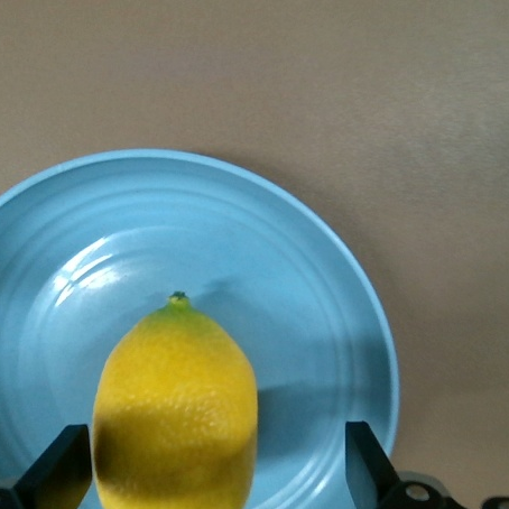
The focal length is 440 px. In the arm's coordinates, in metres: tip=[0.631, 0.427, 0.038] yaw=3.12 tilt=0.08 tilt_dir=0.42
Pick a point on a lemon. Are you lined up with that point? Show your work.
Lemon: pixel (176, 397)
Going straight down, the gripper lands at: (219, 428)
Offset right in the image ≈ -0.011 m
Offset up in the image ≈ 0.022 m
Image right, in the arm's axes = (cos(yaw), sin(yaw)) = (cos(3.12), sin(3.12)) = (-1.000, 0.022)
Image up, in the arm's axes = (-sin(yaw), cos(yaw)) = (-0.022, -1.000)
Move = offset right × image right + offset up × image up = -0.011 × (-1.000, 0.022) + 0.022 × (-0.022, -1.000) = (0.011, -0.022) m
Goal = tip + move = (0.631, 0.427) + (0.011, -0.022) = (0.642, 0.405) m
Length of the move = √(0.011² + (-0.022)²) = 0.025 m
Lined up (within 0.02 m)? 0.025 ≥ 0.02, so no
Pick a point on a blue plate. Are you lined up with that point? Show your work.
Blue plate: pixel (86, 246)
Going straight down, the gripper lands at: (219, 428)
Offset right in the image ≈ -0.059 m
Offset up in the image ≈ 0.067 m
Image right, in the arm's axes = (cos(yaw), sin(yaw)) = (cos(3.12), sin(3.12)) = (-1.000, 0.022)
Image up, in the arm's axes = (-sin(yaw), cos(yaw)) = (-0.022, -1.000)
Move = offset right × image right + offset up × image up = -0.059 × (-1.000, 0.022) + 0.067 × (-0.022, -1.000) = (0.058, -0.068) m
Goal = tip + move = (0.631, 0.427) + (0.058, -0.068) = (0.689, 0.359) m
Length of the move = √(0.058² + (-0.068)²) = 0.089 m
Lined up (within 0.02 m)? 0.089 ≥ 0.02, so no
